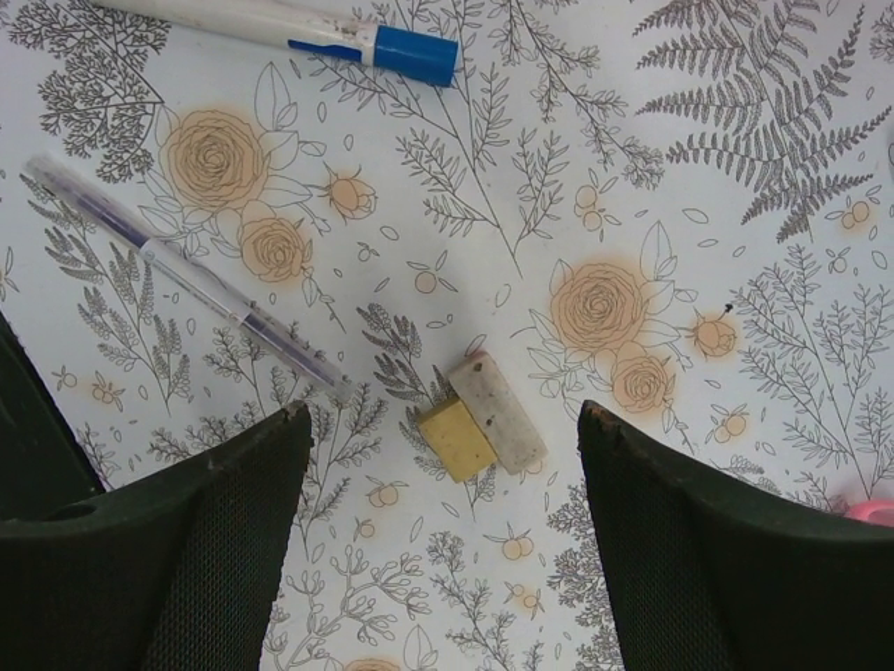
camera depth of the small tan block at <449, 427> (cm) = 23.6
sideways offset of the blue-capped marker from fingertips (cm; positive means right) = -0.9
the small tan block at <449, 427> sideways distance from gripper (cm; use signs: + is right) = 0.2
